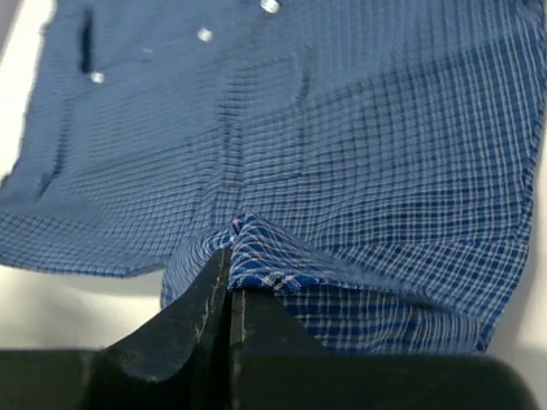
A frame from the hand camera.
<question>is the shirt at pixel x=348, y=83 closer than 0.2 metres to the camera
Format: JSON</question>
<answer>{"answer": false}</answer>
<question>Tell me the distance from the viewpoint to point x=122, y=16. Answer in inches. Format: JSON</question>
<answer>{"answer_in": 24.4}</answer>
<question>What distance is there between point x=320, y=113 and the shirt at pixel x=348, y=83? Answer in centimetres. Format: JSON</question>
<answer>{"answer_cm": 3.2}</answer>
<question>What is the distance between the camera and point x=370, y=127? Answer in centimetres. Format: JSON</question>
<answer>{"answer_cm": 37.6}</answer>
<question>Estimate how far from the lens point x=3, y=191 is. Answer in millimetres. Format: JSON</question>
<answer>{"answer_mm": 650}</answer>
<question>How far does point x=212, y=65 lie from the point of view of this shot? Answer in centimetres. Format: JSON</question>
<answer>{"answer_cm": 49.7}</answer>
